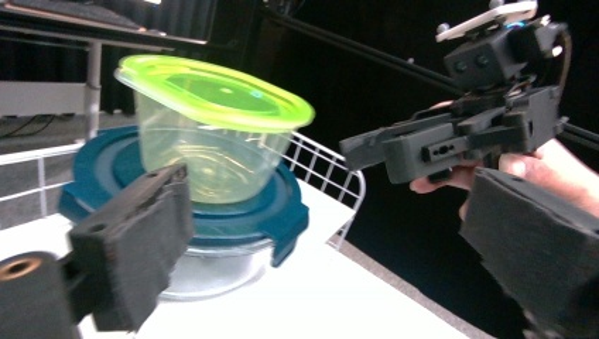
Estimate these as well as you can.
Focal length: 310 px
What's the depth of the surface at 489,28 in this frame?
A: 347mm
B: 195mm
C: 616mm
B: 195mm
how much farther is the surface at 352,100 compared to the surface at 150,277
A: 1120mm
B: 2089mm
A: 1120mm
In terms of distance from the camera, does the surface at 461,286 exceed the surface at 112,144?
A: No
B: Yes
B: Yes
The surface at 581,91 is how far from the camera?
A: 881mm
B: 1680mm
A: 881mm
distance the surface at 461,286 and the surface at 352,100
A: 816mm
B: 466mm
A: 816mm
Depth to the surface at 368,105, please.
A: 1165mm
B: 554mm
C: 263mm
A: 1165mm
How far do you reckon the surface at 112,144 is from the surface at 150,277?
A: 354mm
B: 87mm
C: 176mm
C: 176mm
